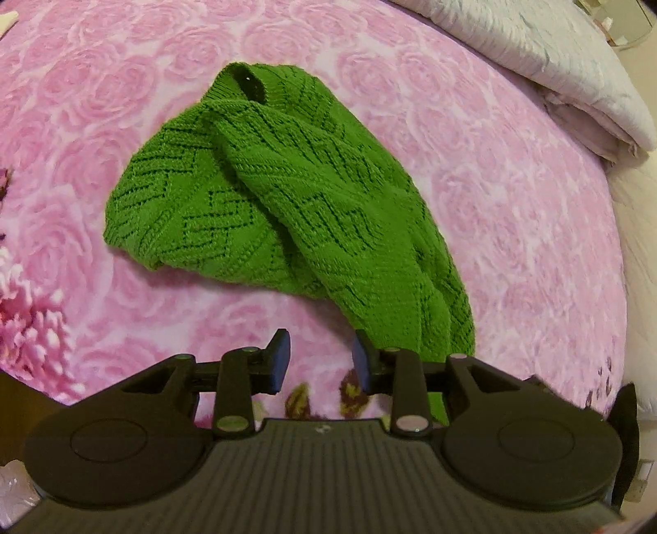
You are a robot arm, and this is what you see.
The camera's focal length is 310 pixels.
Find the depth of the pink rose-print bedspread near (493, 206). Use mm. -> about 447 millimeters
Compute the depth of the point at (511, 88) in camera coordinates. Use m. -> about 0.553 meters
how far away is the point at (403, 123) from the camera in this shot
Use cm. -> about 41.8 centimeters
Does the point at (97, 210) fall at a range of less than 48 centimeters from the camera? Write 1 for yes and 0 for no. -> 1
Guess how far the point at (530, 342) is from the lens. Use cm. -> about 42.1 centimeters
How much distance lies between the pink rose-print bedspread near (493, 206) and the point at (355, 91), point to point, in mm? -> about 282 millimeters
